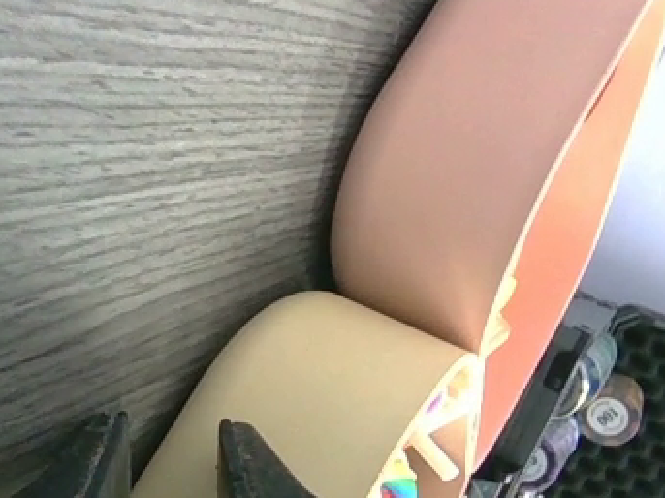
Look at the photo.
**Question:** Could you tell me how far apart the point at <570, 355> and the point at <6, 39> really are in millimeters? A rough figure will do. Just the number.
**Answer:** 464

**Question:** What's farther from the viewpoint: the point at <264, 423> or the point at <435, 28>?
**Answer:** point at <435, 28>

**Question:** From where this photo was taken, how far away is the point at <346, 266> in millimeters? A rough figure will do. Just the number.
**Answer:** 194

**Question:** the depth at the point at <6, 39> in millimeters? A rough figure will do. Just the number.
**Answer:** 89

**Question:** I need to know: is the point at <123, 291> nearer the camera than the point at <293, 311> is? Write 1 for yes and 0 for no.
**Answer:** 1

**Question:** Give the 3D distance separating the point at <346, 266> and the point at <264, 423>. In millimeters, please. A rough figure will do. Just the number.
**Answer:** 49

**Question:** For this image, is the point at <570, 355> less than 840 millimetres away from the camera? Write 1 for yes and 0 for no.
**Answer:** 1

